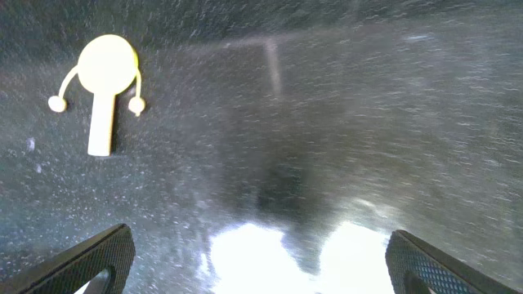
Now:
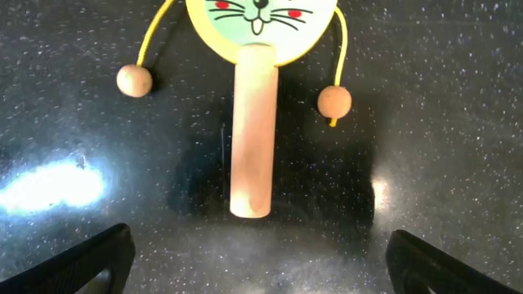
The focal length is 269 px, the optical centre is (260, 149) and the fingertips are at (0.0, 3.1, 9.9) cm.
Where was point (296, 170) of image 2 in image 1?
[128, 139]
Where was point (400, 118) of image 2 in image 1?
[169, 110]
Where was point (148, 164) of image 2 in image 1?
[61, 143]
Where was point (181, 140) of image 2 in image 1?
[77, 129]
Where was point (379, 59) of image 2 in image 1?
[159, 86]
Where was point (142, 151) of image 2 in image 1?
[60, 136]
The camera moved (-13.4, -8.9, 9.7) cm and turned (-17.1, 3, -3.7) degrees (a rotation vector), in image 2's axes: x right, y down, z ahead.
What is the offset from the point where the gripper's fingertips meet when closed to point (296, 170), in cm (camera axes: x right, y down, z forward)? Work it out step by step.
In image 1: (128, 139)
Lens distortion: small
With the camera's turn undone = (128, 139) rotated by (17.1, -3, 3.7) degrees = (104, 44)
Parallax in x = 104 - 296 = -192 px
Pixels from centre = 104 - 260 = -156 px
Depth = (focal length * move right - pixels from centre * move ahead) / parallax = (269 * (-13.4) - (-156) * 9.7) / (-192) = (-3604.6 - (-1513.2)) / (-192) = -2091.4 / (-192) = 10.9 cm
Right of the camera = (x - centre x) * depth / focal length = (296 - 260) * 10.9 / 269 = 1.5 cm
Down from the camera = (y - centre y) * depth / focal length = (170 - 149) * 10.9 / 269 = 0.9 cm
From the fingertips = (right, down, depth) - fingertips = (1.5, 0.9, 10.9) - (0.0, 3.1, 9.9) = (1.5, -2.2, 1.0) cm
Between the fingers? no
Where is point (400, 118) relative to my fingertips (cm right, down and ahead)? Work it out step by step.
In image 1: (169, 110)
Lens distortion: small
With the camera's turn undone = (169, 110) rotated by (17.1, -3, 3.7) degrees = (149, 12)
Parallax in x = 149 - 400 = -251 px
Pixels from centre = 149 - 260 = -111 px
Depth = (focal length * move right - pixels from centre * move ahead) / parallax = (269 * (-13.4) - (-111) * 9.7) / (-251) = (-3604.6 - (-1076.7)) / (-251) = -2527.9 / (-251) = 10.1 cm
Right of the camera = (x - centre x) * depth / focal length = (400 - 260) * 10.1 / 269 = 5.3 cm
Down from the camera = (y - centre y) * depth / focal length = (118 - 149) * 10.1 / 269 = -1.2 cm
From the fingertips = (right, down, depth) - fingertips = (5.3, -1.2, 10.1) - (0.0, 3.1, 9.9) = (5.3, -4.3, 0.2) cm
Between the fingers? no
